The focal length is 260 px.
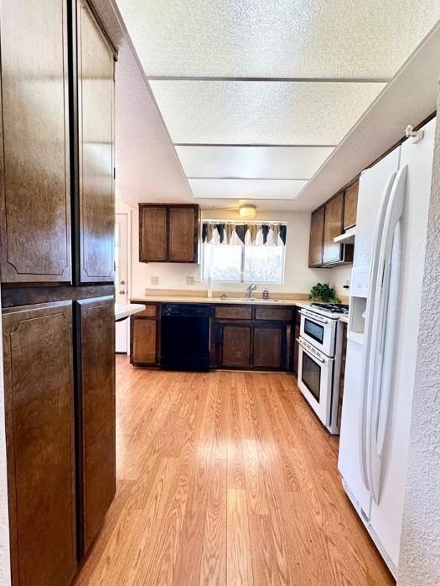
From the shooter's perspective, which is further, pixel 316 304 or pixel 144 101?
pixel 316 304

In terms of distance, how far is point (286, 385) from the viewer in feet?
9.40

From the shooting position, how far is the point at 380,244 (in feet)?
3.40

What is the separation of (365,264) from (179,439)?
64.3 inches

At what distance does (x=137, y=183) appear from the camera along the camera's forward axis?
2758mm

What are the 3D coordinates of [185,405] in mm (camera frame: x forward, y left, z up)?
(2327, 309, -1019)

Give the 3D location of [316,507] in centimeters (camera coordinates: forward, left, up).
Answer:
(129, -49, -109)

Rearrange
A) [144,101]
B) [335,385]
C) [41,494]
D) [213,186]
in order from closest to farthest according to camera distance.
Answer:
[41,494] → [144,101] → [335,385] → [213,186]

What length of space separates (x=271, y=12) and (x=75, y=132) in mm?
914

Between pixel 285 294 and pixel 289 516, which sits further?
pixel 285 294

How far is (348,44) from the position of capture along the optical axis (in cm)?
116

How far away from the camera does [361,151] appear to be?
1946 millimetres

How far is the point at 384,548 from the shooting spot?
3.28 ft

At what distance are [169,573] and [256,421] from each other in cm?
122

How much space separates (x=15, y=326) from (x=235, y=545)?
48.7 inches

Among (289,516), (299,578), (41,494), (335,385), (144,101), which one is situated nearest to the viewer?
(41,494)

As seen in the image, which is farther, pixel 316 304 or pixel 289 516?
pixel 316 304

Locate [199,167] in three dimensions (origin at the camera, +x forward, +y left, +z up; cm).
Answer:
(238, 18, 113)

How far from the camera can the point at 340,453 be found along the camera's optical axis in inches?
56.2

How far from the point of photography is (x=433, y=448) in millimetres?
503

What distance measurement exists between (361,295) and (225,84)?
1.31 metres

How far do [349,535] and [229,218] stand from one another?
3.46 metres

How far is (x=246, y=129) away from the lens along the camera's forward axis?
178 cm
